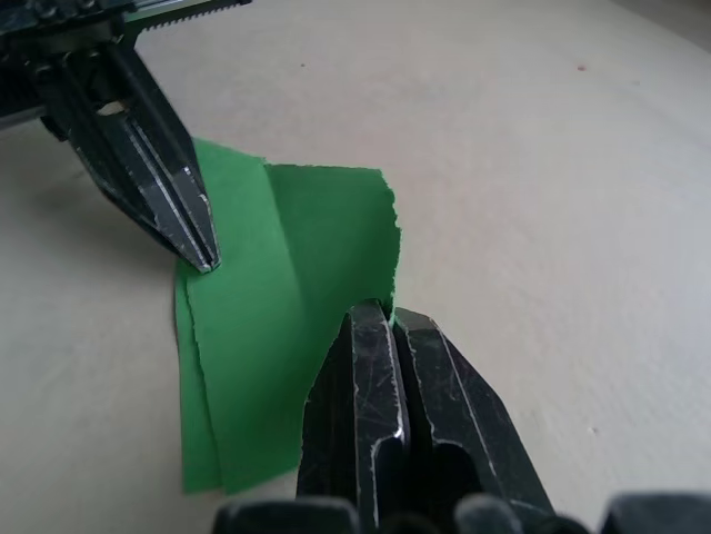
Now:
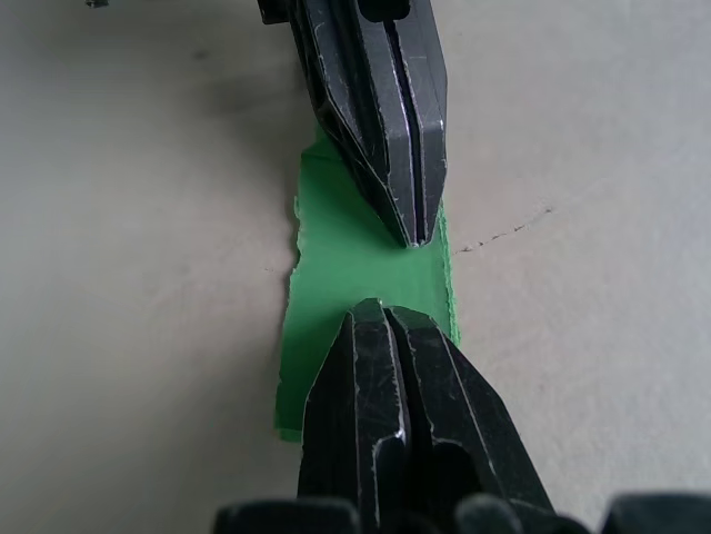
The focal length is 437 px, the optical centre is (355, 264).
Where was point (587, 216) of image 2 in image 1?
[418, 237]
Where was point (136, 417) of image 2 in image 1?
[62, 501]
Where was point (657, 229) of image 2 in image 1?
[476, 232]
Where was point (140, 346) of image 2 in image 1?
[63, 440]
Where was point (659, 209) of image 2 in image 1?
[476, 217]
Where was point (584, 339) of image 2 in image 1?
hidden
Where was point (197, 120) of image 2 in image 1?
[97, 246]
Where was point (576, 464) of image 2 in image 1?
hidden
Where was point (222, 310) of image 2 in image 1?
[130, 392]
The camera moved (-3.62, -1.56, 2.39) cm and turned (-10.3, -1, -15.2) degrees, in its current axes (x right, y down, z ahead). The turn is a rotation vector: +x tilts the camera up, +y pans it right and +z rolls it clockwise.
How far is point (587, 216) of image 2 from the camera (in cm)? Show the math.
Match in image 1: (418, 237)
Lens distortion: small
Without the rotation = (418, 237) rotated by (10.3, 1, 15.2) degrees = (443, 176)
Parallax in x = 443 - 587 = -144 px
Pixels from centre = 443 - 355 = 88 px
Depth = (focal length · move right - pixels from centre · move ahead) / parallax = (437 · (-3.62) - 88 · 2.39) / (-144) = (-1581.94 - 210.32) / (-144) = -1792.26 / (-144) = 12.4 cm
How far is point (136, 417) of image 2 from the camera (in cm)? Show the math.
Match in image 1: (62, 501)
Lens distortion: small
Without the rotation = (62, 501) rotated by (10.3, 1, 15.2) degrees = (52, 331)
Parallax in y = 331 - 417 = -86 px
Pixels from centre = 331 - 264 = 67 px
Depth = (focal length · move down - pixels from centre · move ahead) / parallax = (437 · (-1.56) - 67 · 2.39) / (-86) = (-681.72 - 160.13) / (-86) = -841.85 / (-86) = 9.8 cm
